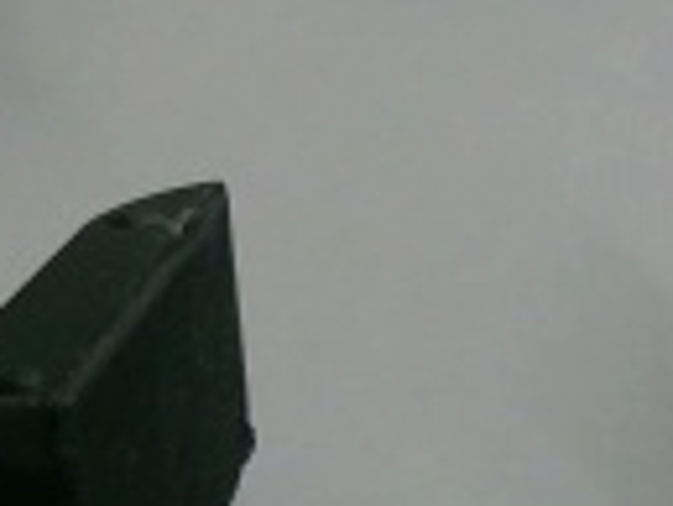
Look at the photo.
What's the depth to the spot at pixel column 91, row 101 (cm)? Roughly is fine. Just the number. 24
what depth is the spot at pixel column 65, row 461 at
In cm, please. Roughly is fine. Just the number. 7
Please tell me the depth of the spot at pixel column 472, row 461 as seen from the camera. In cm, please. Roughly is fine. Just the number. 16
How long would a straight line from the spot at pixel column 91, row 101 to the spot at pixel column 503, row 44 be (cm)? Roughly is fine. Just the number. 9
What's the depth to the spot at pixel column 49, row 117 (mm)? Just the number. 246
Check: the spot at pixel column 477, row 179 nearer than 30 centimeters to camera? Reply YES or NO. YES
